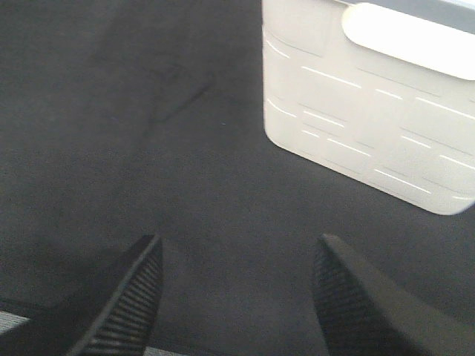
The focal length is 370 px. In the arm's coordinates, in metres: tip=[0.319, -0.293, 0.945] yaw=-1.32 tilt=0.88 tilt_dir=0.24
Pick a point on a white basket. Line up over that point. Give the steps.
White basket: at (356, 104)
Going straight down, the gripper lands at: (225, 331)
Error right in the image ≈ 0.096 m
Error up in the image ≈ 0.148 m
Image right, in the arm's axes = (cos(yaw), sin(yaw)) = (cos(-1.32), sin(-1.32)) = (0.248, -0.969)
Image up, in the arm's axes = (-sin(yaw), cos(yaw)) = (0.969, 0.248)
Move = error right × image right + error up × image up = 0.096 × (0.248, -0.969) + 0.148 × (0.969, 0.248) = (0.167, -0.056) m
Goal = tip + move = (0.319, -0.293) + (0.167, -0.056) = (0.486, -0.349) m
Length of the move = √(0.167² + (-0.056)²) = 0.176 m
Lined up already (within 0.02 m)? 0.176 ≥ 0.02, so no
